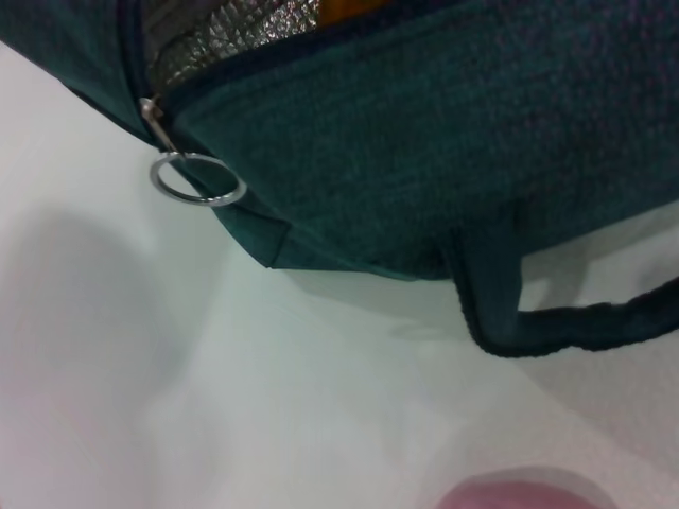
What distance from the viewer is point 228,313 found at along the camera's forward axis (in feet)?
0.951

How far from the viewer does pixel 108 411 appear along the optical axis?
303 millimetres

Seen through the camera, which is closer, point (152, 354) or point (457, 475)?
point (457, 475)

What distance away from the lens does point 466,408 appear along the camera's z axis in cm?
24.4

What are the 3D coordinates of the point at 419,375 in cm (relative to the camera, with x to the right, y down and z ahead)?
(2.9, 4.7, 25.3)

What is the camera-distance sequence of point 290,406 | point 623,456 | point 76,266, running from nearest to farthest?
point 623,456 → point 290,406 → point 76,266

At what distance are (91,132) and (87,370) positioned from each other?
126mm

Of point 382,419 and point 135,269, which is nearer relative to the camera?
point 382,419

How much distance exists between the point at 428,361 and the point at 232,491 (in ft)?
0.328

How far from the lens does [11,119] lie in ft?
1.200

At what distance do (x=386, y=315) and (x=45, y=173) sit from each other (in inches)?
8.24

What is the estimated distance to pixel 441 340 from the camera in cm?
25.3

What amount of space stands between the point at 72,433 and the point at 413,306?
17.6 centimetres

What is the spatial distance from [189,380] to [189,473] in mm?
40

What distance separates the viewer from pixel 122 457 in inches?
11.61

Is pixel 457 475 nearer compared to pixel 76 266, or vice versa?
pixel 457 475

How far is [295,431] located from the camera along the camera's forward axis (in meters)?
0.267

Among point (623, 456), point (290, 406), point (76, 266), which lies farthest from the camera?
point (76, 266)

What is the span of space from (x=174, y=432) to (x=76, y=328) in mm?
77

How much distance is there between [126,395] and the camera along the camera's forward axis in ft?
0.988

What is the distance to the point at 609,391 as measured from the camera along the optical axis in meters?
0.229

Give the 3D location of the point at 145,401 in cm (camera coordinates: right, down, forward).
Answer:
(-9.2, 6.7, 29.7)

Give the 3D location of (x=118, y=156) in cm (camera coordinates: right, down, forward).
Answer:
(-11.8, -5.2, 33.4)
